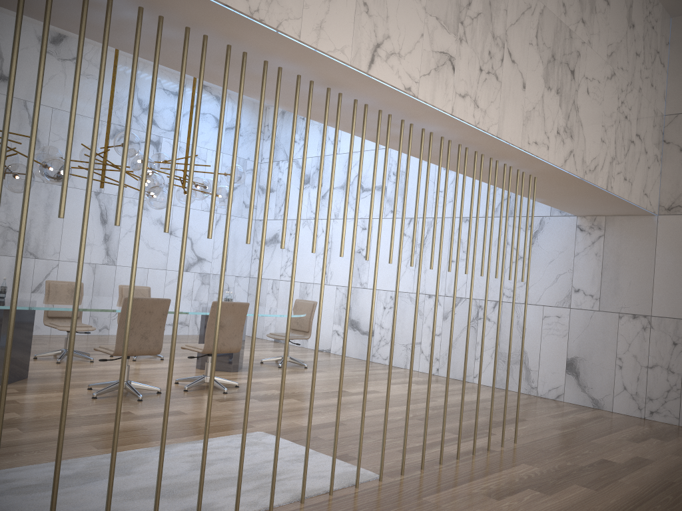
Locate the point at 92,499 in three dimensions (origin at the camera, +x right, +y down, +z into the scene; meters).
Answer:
(-1.34, 1.32, 3.19)

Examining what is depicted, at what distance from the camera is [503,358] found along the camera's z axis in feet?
28.0

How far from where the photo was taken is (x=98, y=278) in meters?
10.4

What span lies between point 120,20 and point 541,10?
345 centimetres

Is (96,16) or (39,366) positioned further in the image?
(39,366)

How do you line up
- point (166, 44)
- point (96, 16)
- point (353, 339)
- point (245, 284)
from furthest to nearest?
point (245, 284) > point (353, 339) > point (166, 44) > point (96, 16)

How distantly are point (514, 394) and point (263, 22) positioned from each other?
6.73 m

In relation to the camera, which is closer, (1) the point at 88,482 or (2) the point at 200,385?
(1) the point at 88,482

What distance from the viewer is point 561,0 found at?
5.11m

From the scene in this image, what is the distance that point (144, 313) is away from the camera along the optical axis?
5.76 metres

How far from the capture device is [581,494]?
4.09 m

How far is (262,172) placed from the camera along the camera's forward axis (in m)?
12.8

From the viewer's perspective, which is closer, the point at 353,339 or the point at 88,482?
the point at 88,482

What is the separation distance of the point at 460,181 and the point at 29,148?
7.68m

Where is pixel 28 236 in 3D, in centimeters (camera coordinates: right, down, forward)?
(-504, -31, 952)

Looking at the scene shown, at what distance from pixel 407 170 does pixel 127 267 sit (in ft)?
26.3

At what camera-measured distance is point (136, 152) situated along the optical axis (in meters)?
6.33

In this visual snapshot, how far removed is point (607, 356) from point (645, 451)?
2.16m

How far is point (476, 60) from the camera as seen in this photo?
416 centimetres

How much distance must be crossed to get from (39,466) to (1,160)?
223cm

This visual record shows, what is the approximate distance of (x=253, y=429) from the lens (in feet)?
16.5

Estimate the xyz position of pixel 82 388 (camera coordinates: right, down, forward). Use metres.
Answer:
(-2.62, 1.35, 5.98)

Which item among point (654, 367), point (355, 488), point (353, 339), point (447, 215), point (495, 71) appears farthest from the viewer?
point (353, 339)
